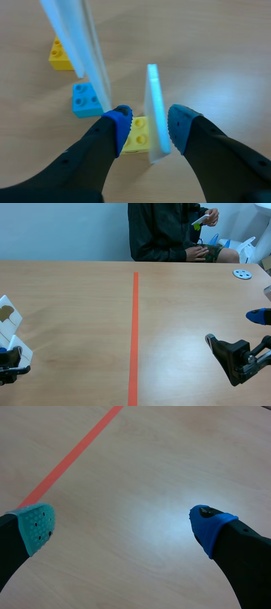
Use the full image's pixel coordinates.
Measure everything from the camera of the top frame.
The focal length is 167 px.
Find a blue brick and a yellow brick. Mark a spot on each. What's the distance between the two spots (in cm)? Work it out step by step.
Blue brick: at (84, 99), depth: about 16.5 cm
Yellow brick: at (137, 135), depth: about 15.3 cm
Difference in the image plane: about 6.3 cm
Depth difference = 16.5 - 15.3 = 1.2 cm
Distance = sqrt(difference in the image plane^2 + depth difference^2) = sqrt(6.3^2 + 1.2^2) = 6.4 cm
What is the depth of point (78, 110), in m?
0.16
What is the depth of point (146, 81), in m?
0.20
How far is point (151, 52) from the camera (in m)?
0.22
